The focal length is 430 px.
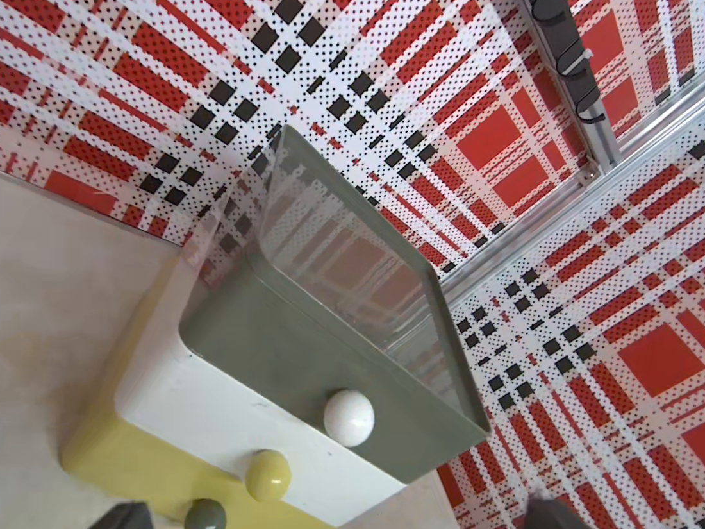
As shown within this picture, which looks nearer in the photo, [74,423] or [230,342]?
[230,342]

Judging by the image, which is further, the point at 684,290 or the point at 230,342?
the point at 684,290

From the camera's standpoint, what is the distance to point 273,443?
0.851ft

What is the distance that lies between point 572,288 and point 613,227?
0.332ft

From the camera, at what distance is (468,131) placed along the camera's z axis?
22.48 inches

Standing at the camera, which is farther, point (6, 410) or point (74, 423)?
point (74, 423)

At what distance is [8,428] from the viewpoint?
26.6 cm

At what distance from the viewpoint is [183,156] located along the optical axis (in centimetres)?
47.6

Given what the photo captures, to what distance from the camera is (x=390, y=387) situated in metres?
0.24

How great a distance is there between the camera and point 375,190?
599mm

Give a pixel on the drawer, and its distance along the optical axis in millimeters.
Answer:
[279, 358], 222 millimeters

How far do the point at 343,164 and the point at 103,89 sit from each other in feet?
0.89

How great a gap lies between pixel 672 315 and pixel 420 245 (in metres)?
0.35

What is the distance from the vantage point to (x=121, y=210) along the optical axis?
0.49 metres

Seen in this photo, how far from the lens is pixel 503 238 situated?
2.410 ft

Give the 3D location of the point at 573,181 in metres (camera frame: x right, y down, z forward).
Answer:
(0.343, -0.121, 0.696)

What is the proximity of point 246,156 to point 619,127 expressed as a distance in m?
0.54

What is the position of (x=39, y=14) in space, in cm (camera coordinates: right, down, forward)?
(-25.3, -18.8, 34.4)
